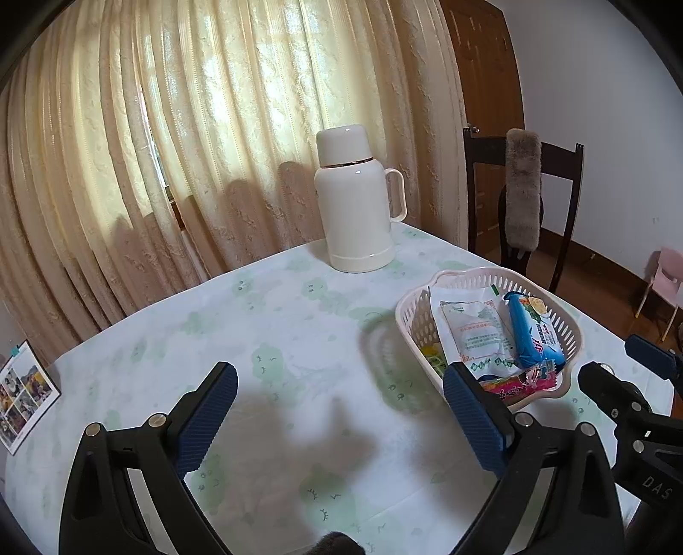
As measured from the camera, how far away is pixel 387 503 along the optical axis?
0.513ft

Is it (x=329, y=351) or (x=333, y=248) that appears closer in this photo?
(x=329, y=351)

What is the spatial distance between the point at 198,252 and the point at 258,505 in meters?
0.89

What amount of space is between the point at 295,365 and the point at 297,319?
0.290 feet

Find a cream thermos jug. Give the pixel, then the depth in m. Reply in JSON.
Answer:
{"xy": [358, 200], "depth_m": 0.394}

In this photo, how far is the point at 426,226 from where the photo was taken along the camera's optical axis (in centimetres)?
129.2

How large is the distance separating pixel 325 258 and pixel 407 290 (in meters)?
0.19

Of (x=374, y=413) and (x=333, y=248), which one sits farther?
(x=333, y=248)

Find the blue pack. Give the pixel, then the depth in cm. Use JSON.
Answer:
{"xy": [533, 335], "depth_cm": 17.5}

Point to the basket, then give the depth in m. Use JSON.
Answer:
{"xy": [465, 278], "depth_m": 0.278}

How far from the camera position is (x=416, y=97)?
3.030ft

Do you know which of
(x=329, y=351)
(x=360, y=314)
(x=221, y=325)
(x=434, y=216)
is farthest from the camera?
(x=434, y=216)

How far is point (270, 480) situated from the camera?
0.19 metres

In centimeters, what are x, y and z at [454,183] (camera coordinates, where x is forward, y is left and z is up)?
(110.0, -54.6, 50.8)

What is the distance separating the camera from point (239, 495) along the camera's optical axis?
0.17 m

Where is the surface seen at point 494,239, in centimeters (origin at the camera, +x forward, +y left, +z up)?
(181.1, -123.5, 39.7)

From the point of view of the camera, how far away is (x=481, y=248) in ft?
5.70

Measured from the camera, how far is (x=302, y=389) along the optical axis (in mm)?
272

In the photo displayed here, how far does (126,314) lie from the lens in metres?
0.73

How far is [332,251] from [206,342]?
26.3 cm

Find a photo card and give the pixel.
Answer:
[21,391]
